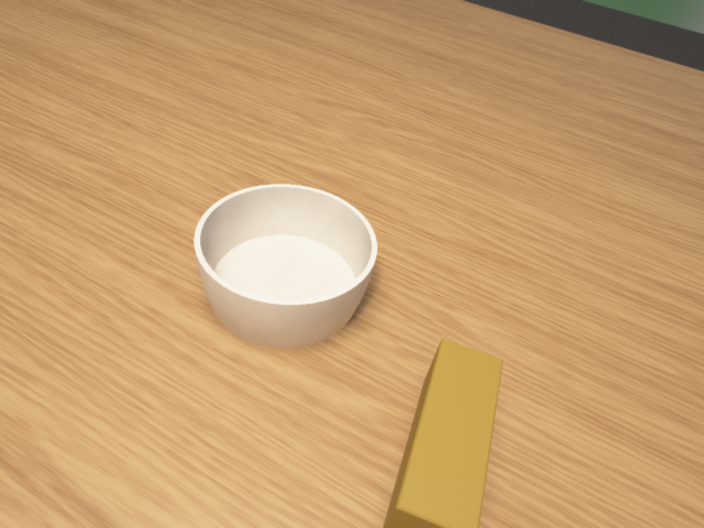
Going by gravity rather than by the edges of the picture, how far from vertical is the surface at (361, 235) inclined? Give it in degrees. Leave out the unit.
3
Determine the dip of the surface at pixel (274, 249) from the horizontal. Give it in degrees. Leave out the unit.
0
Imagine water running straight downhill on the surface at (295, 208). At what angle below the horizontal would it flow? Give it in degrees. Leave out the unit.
85
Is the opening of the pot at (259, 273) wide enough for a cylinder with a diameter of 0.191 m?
no
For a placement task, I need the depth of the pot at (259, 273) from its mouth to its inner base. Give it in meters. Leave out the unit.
0.036
